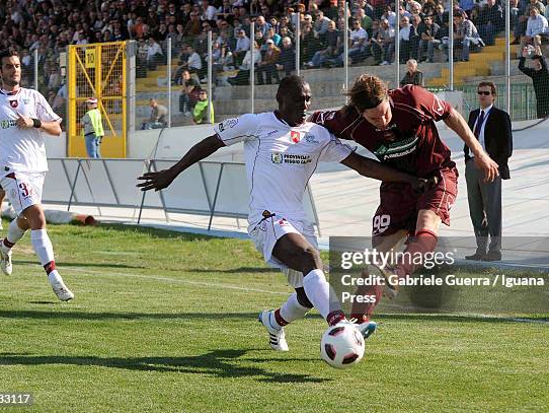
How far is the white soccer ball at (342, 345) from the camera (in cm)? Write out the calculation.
Edges: (341, 322), (341, 368)
Actual size ≈ 27.2 cm
Apparent size = 368 − 322 = 46 px
Focal length ≈ 1120 px
Depth = focal length × actual size / apparent size = 1120 × 27.2 / 46 = 662.3 cm
